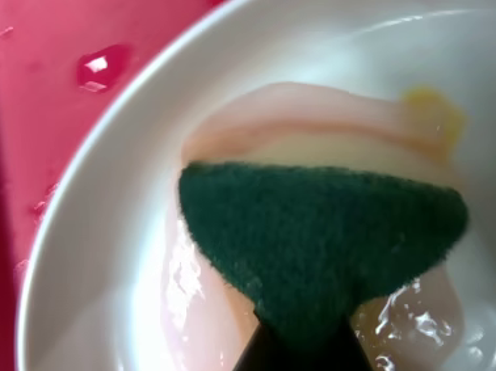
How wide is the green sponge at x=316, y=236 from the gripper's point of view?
3.2 centimetres

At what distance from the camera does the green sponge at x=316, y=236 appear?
7.5 centimetres

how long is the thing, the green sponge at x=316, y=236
4.6 centimetres

